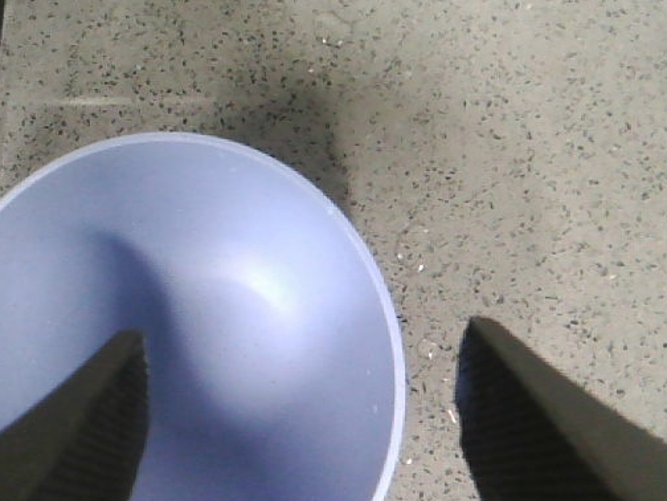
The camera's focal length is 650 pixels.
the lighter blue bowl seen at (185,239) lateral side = left
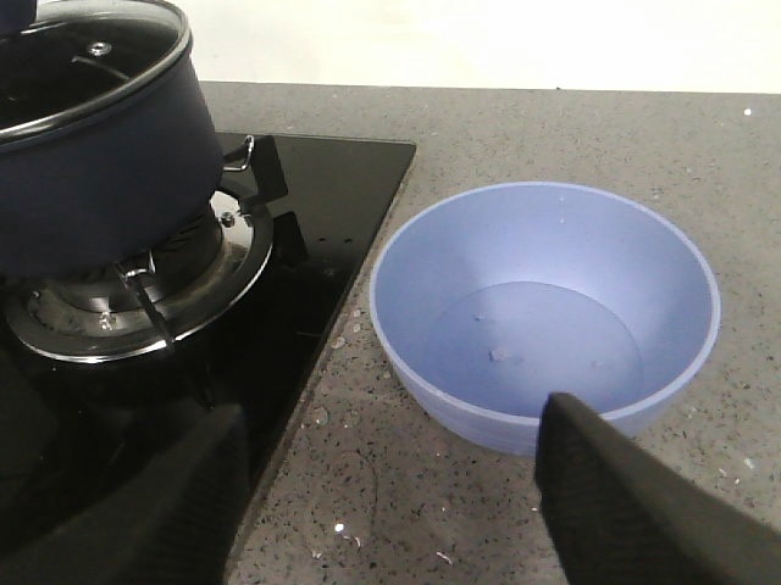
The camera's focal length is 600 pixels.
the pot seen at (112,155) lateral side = left
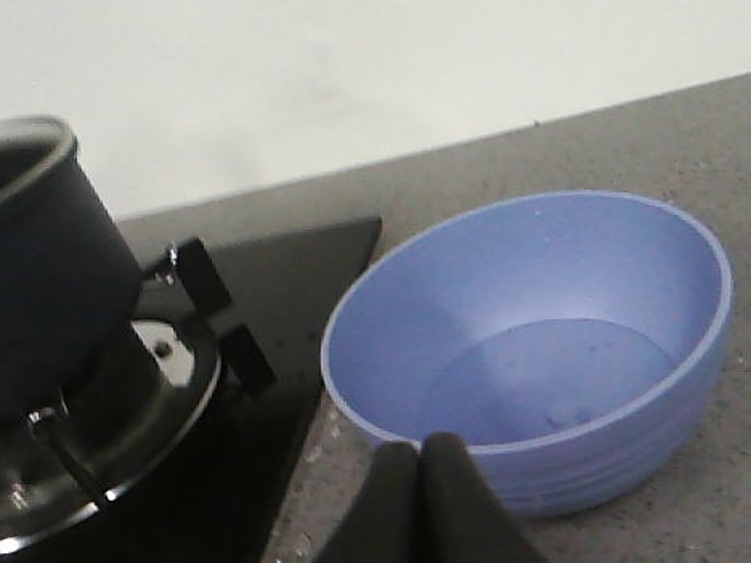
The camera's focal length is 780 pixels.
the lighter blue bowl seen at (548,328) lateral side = right
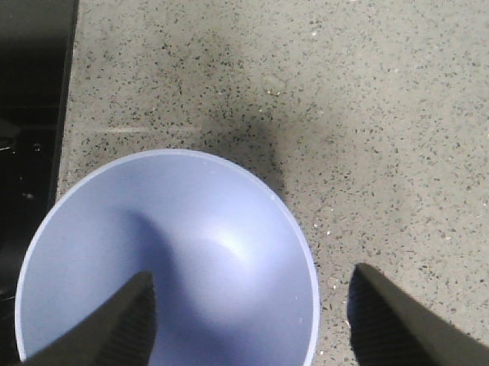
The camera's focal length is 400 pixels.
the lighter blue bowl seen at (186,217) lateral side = left
